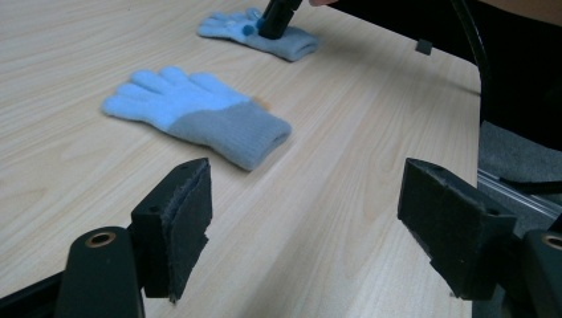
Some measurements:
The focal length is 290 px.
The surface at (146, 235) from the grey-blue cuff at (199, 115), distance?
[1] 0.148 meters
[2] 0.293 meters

1

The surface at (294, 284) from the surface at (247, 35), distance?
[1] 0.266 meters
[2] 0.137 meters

1

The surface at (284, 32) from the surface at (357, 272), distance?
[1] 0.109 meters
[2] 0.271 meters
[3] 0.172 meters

2

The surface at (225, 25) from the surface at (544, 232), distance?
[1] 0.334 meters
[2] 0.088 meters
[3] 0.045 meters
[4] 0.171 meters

1

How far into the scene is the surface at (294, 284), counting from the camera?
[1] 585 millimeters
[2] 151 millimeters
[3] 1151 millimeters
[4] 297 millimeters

2

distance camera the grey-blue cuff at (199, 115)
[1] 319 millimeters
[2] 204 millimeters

2

